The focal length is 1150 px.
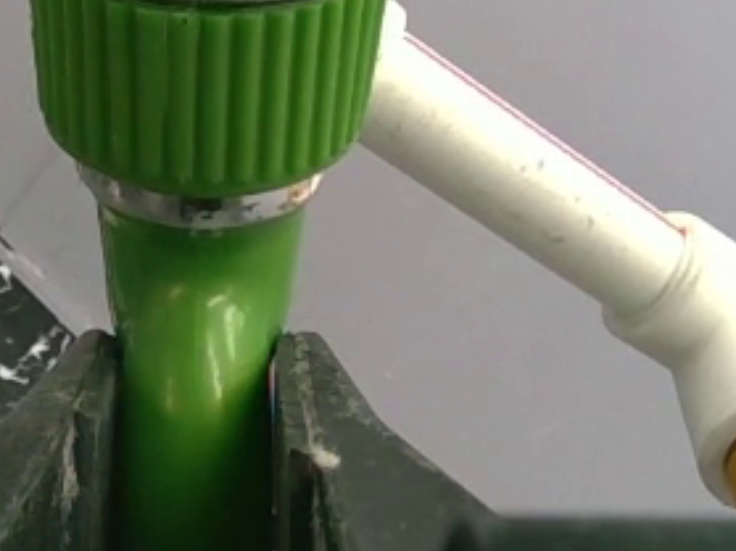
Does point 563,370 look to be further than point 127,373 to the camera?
Yes

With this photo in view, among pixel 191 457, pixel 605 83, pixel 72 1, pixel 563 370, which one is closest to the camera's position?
pixel 72 1

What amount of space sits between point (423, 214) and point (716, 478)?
0.432 metres

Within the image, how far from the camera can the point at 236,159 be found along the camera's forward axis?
0.372 feet

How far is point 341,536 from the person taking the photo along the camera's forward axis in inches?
3.18

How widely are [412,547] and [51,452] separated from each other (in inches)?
1.44

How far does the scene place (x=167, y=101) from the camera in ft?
0.357

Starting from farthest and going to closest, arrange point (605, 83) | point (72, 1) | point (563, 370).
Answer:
point (563, 370) → point (605, 83) → point (72, 1)

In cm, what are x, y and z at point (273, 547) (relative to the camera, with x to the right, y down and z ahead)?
(-1.1, 3.1, 13.4)

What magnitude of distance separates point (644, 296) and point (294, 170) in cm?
16.4

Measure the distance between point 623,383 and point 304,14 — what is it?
591 mm

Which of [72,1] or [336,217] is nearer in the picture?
[72,1]

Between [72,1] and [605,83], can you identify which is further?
[605,83]

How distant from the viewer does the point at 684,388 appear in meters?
0.270

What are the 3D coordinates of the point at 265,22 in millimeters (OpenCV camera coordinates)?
(-10, -24, 106)

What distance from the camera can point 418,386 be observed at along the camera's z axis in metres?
0.711

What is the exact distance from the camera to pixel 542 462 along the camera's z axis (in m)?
0.701

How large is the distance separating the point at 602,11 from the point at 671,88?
55mm

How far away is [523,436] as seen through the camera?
0.700 meters

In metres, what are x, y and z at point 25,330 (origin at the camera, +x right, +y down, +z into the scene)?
(-0.219, 0.035, 0.714)

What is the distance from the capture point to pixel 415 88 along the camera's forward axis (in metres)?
0.236

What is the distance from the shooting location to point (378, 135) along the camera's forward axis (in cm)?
24.0

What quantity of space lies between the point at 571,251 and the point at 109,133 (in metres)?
0.161
